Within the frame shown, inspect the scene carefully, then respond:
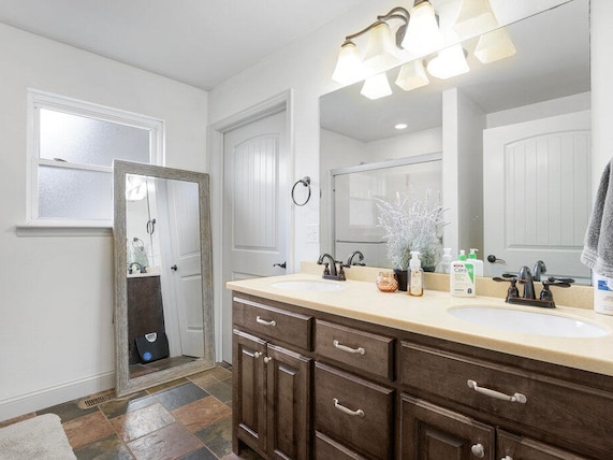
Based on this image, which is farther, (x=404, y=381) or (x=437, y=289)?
(x=437, y=289)

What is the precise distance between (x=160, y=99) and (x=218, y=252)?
4.66ft

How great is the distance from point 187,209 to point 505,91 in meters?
2.42

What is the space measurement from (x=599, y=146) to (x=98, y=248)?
9.71 ft

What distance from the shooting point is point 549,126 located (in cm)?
132

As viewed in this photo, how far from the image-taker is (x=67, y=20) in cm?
203

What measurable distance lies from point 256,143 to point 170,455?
7.19 ft

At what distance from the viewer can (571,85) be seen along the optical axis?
127cm

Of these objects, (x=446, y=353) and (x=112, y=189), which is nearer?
(x=446, y=353)

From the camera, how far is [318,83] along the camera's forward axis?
2.12 meters

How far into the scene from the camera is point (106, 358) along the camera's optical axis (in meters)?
2.46

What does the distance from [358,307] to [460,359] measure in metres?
0.37

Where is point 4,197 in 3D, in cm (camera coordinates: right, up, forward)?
(-196, 21, 205)

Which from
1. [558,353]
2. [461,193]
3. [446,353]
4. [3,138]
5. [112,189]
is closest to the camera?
[558,353]

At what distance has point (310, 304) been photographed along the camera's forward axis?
1.31 m

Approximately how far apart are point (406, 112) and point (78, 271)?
246 cm

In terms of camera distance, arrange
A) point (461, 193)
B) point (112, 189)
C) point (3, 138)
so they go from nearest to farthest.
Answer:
point (461, 193)
point (3, 138)
point (112, 189)

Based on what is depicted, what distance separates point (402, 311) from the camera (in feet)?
3.77

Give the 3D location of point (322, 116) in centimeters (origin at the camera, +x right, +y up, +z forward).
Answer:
(10, 73, 209)

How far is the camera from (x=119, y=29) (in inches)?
83.3

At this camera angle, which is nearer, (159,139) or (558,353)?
(558,353)

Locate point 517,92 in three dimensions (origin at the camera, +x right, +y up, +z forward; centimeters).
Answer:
(89, 58, 139)

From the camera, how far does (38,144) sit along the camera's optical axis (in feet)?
7.28
